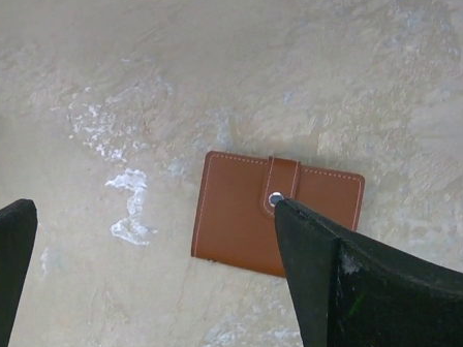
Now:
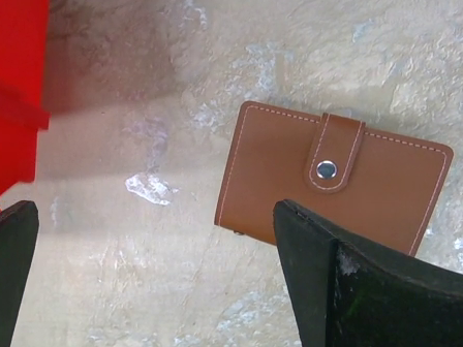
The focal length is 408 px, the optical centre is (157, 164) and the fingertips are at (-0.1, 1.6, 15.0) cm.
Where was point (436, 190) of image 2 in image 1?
[357, 209]
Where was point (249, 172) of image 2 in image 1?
[217, 208]
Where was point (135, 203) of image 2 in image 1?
[120, 246]
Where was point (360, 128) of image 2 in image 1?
[297, 166]
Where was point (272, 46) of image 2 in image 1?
[225, 110]
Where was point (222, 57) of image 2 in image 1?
[187, 119]
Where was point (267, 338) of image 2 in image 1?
out of view
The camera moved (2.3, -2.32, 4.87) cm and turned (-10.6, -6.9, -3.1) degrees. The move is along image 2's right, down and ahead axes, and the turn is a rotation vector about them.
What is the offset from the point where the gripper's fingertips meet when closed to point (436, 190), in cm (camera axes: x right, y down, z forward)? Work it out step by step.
Same point in image 1: (357, 209)
Lens distortion: small
With the camera's turn undone = (357, 209) rotated by (10.6, 6.9, 3.1) degrees = (420, 147)
Disparity in y = 147 - 190 = -43 px
Pixels from centre = 147 - 164 = -17 px
Depth = (focal length * move down - pixels from centre * move ahead) / disparity = (408 * (-2.32) - (-17) * 4.87) / (-43) = (-946.56 - (-82.79)) / (-43) = -863.77 / (-43) = 20.1 cm
Right of the camera ≈ 14.0 cm
Down from the camera ≈ 1.3 cm
From the fingertips = (right, down, depth) - fingertips = (14.0, 1.3, 20.1) - (-0.1, 1.6, 15.0) = (14.1, -0.3, 5.1) cm
Between the fingers? no
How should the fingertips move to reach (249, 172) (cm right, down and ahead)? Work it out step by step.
Same point in image 1: (217, 208)
Lens distortion: small
With the camera's turn undone = (217, 208) rotated by (10.6, 6.9, 3.1) degrees = (268, 137)
Disparity in y = 137 - 172 = -35 px
Pixels from centre = 137 - 164 = -27 px
Depth = (focal length * move down - pixels from centre * move ahead) / disparity = (408 * (-2.32) - (-27) * 4.87) / (-35) = (-946.56 - (-131.49)) / (-35) = -815.07 / (-35) = 23.3 cm
Right of the camera = (x - centre x) * depth / focal length = (249 - 157) * 23.3 / 408 = 5.3 cm
Down from the camera = (y - centre y) * depth / focal length = (172 - 164) * 23.3 / 408 = 0.5 cm
From the fingertips = (right, down, depth) - fingertips = (5.3, 0.5, 23.3) - (-0.1, 1.6, 15.0) = (5.4, -1.1, 8.3) cm
Between the fingers? no
